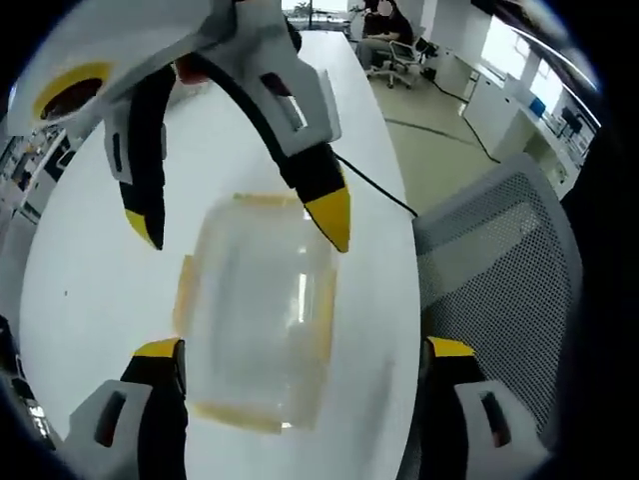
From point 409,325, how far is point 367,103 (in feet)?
1.397

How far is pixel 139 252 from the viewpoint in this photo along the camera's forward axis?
221 mm

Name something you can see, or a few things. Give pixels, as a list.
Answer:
- white table (90, 290)
- grey mesh office chair (509, 260)
- clear plastic food container (257, 310)
- person (384, 31)
- thin black cable (373, 185)

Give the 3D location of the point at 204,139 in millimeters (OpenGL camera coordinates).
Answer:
(-198, 186, -316)

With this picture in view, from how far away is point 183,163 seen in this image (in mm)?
290

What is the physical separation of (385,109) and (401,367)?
7.516 feet

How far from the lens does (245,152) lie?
296mm

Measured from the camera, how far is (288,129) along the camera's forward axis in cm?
7.7

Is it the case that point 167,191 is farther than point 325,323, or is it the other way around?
point 167,191

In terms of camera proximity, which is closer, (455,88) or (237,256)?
(237,256)

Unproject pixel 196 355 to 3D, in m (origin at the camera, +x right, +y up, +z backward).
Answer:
(-0.123, -0.119, -0.175)

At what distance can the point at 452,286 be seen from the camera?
0.209 metres

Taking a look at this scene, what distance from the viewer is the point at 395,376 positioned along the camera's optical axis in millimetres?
172

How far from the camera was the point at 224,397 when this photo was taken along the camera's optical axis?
157 mm

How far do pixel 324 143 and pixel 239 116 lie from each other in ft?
1.202

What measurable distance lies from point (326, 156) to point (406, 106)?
8.393 ft

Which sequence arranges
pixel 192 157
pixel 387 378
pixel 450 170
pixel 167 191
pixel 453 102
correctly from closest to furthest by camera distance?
pixel 387 378, pixel 167 191, pixel 192 157, pixel 450 170, pixel 453 102

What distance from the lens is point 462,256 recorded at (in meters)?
0.202
